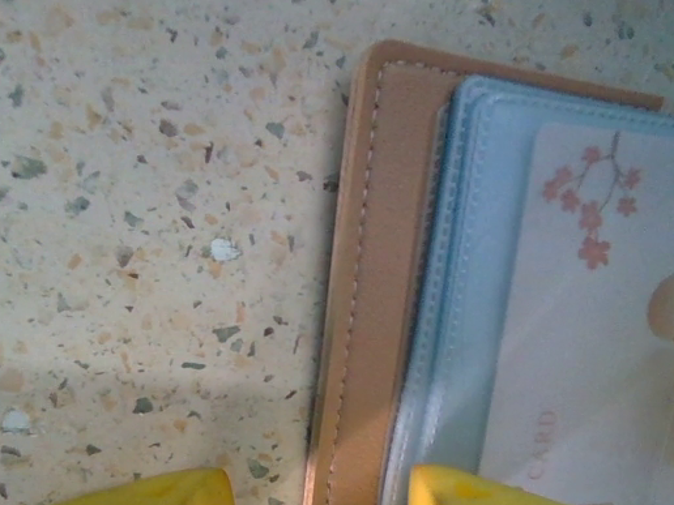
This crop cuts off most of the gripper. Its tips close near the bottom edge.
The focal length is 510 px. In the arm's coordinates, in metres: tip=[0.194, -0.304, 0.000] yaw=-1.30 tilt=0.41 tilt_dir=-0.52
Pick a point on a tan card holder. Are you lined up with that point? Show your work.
Tan card holder: at (363, 292)
Going straight down, the gripper lands at: (311, 491)
Error right in the picture ≈ 0.007 m
Error up in the picture ≈ 0.037 m
Picture right, in the arm's axes = (cos(yaw), sin(yaw)) = (cos(-1.30), sin(-1.30)) = (0.267, -0.964)
Picture up, in the arm's axes = (-sin(yaw), cos(yaw)) = (0.964, 0.267)
Move = error right × picture right + error up × picture up = 0.007 × (0.267, -0.964) + 0.037 × (0.964, 0.267) = (0.038, 0.003) m
New position = tip + move = (0.194, -0.304) + (0.038, 0.003) = (0.232, -0.301) m
Distance to move = √(0.038² + 0.003²) = 0.038 m
Lined up (within 0.02 m)? 0.038 ≥ 0.02, so no
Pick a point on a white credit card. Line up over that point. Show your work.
White credit card: at (618, 320)
Going straight down, the gripper lands at: (311, 491)
Error right in the picture ≈ 0.053 m
Error up in the picture ≈ 0.032 m
Picture right, in the arm's axes = (cos(yaw), sin(yaw)) = (cos(-1.30), sin(-1.30)) = (0.267, -0.964)
Picture up, in the arm's axes = (-sin(yaw), cos(yaw)) = (0.964, 0.267)
Move = error right × picture right + error up × picture up = 0.053 × (0.267, -0.964) + 0.032 × (0.964, 0.267) = (0.045, -0.043) m
New position = tip + move = (0.194, -0.304) + (0.045, -0.043) = (0.239, -0.347) m
Distance to move = √(0.045² + (-0.043)²) = 0.062 m
Lined up to begin with (within 0.02 m)? 0.062 ≥ 0.02, so no
